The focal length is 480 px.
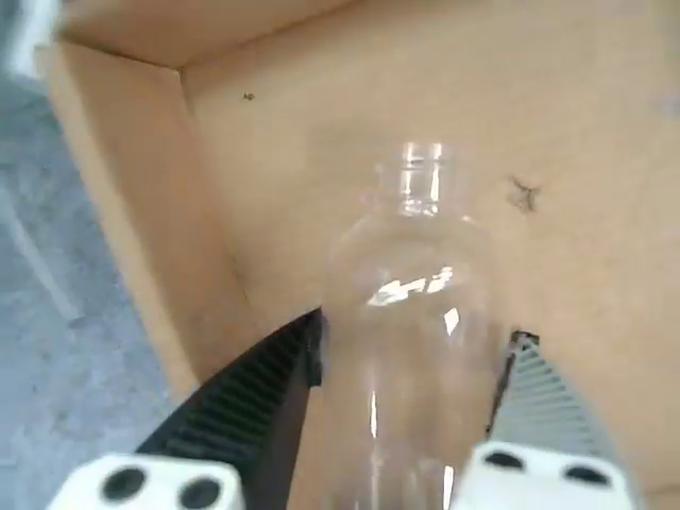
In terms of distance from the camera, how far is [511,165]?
0.12 metres

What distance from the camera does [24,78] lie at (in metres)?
0.12

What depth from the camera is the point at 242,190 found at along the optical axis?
124 mm

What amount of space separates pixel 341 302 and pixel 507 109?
62 mm

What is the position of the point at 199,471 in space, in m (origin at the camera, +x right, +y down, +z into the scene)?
(-0.022, 0.034, 0.074)

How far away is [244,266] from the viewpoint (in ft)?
0.42

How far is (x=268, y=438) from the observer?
0.09 meters

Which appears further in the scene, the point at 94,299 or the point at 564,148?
the point at 94,299

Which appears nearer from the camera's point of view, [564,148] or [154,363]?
[564,148]

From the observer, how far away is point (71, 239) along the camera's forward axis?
13.2 cm

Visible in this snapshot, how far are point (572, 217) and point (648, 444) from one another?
0.07m

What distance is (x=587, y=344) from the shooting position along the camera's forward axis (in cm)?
12.4

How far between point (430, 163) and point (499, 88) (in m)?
0.02

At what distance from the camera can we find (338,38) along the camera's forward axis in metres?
0.11

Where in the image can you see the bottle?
(410, 287)

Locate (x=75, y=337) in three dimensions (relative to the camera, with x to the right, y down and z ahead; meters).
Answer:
(-0.076, 0.024, 0.139)

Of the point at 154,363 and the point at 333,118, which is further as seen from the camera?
the point at 154,363

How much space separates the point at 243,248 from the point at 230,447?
56mm
